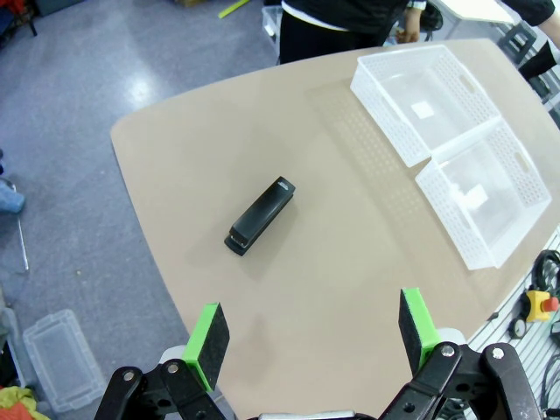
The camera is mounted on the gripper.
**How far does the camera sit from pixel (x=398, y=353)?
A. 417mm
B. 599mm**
A. 417mm

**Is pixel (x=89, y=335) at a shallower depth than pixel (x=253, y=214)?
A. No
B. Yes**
A. No

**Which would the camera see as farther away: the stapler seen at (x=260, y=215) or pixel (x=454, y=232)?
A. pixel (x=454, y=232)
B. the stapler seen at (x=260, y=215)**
A. pixel (x=454, y=232)

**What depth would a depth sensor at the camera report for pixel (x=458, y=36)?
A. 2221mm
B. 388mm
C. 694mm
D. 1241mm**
A. 2221mm

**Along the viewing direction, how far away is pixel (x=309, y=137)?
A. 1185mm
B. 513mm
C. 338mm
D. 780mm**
B. 513mm

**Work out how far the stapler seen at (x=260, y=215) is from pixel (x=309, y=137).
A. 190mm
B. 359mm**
A. 190mm

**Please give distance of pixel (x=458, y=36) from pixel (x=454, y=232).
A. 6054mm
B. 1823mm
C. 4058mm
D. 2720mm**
D. 2720mm

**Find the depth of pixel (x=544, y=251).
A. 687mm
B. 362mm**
A. 687mm

